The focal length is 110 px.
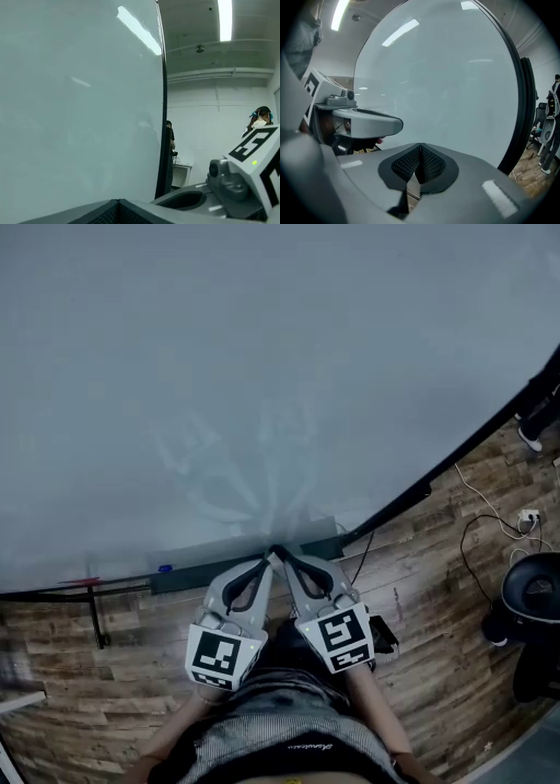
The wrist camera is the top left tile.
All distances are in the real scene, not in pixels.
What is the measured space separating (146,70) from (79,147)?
0.236 meters

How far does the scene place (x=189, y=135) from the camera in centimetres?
280.3

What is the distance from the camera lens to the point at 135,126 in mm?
224

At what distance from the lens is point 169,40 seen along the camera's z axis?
2.823 m

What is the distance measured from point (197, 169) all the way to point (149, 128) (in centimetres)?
280.7

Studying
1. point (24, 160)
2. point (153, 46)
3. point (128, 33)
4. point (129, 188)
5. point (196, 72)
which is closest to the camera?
point (24, 160)

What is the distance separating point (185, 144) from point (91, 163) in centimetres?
296.1

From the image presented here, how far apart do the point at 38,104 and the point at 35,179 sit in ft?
0.259

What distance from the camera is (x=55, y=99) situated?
0.107 m

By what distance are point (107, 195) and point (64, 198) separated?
74 mm

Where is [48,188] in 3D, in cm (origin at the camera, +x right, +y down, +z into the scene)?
(-9.4, 7.8, 7.7)

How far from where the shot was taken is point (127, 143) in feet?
0.658

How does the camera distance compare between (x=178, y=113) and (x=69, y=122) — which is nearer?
(x=69, y=122)

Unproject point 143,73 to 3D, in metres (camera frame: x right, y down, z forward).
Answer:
(0.009, -0.089, 0.273)

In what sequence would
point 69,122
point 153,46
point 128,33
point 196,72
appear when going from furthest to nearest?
point 196,72
point 153,46
point 128,33
point 69,122

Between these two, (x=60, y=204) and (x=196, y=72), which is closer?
(x=60, y=204)

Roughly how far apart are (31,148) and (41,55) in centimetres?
10.5

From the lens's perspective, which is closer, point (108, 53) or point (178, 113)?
point (108, 53)

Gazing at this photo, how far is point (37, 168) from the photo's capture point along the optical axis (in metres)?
0.074

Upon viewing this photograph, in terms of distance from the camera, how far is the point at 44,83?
0.099 meters

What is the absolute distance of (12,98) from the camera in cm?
6.8

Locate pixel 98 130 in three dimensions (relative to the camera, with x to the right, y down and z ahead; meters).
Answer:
(-0.058, 0.025, 0.152)

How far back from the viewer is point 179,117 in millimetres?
3092
